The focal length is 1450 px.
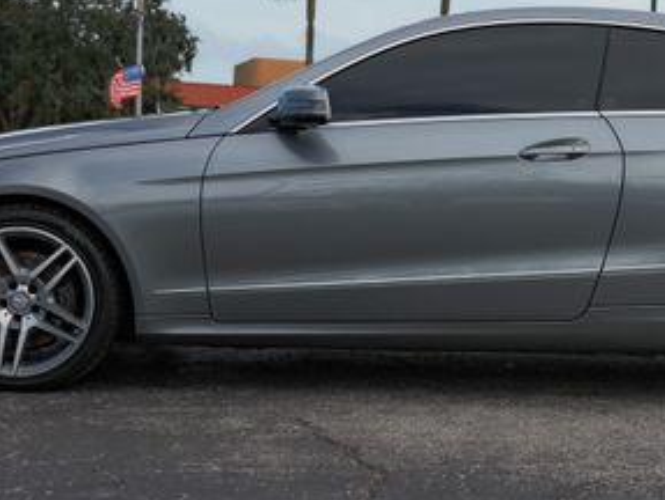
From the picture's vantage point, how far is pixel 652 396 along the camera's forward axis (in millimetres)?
5422

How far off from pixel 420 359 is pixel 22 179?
1902mm

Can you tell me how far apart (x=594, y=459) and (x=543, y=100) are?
150cm

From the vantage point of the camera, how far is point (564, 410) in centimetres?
512

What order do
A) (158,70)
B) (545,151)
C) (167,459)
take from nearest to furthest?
1. (167,459)
2. (545,151)
3. (158,70)

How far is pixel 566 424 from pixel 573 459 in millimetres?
532

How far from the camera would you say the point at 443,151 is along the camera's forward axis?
5159mm

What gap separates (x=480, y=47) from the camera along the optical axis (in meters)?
5.35

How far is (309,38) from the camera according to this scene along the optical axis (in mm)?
39805

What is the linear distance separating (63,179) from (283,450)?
4.73ft

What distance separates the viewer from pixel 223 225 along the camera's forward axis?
522 centimetres

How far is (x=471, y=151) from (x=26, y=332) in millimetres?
1700

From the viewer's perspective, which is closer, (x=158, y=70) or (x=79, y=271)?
(x=79, y=271)

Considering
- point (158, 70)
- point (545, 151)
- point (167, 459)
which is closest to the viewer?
point (167, 459)

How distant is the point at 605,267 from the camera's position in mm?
5118

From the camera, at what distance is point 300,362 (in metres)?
6.12

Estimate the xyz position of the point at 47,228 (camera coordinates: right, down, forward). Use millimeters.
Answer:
(-1006, -81, 5295)

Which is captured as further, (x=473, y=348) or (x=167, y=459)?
(x=473, y=348)

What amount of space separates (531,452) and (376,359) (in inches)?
71.2

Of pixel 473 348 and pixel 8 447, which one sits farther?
pixel 473 348

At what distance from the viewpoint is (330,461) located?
4.27m

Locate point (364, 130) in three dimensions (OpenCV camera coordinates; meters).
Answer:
(0.12, -0.43, 5.23)

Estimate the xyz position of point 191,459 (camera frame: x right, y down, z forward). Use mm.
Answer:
(-404, 604, 4298)
